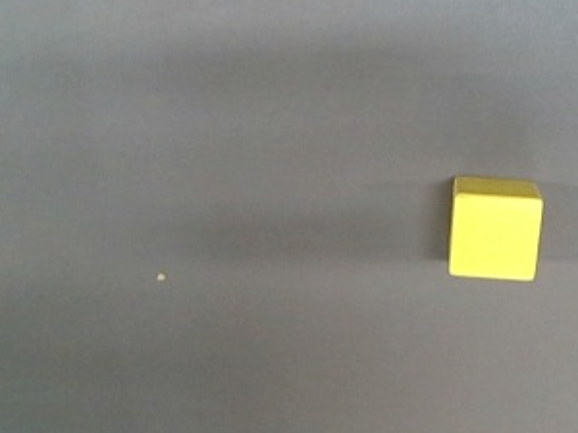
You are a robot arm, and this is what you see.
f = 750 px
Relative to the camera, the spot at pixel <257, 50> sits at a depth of 46.2 cm.
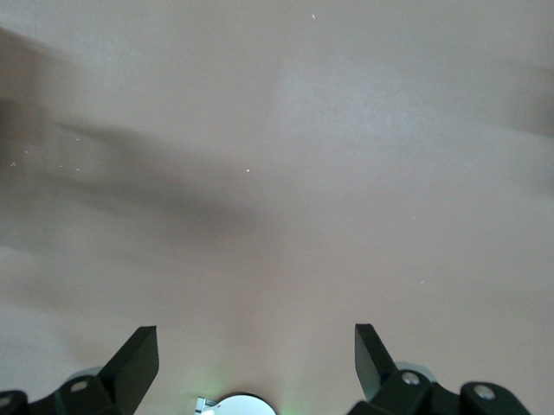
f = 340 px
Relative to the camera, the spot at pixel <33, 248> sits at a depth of 65.9 cm.
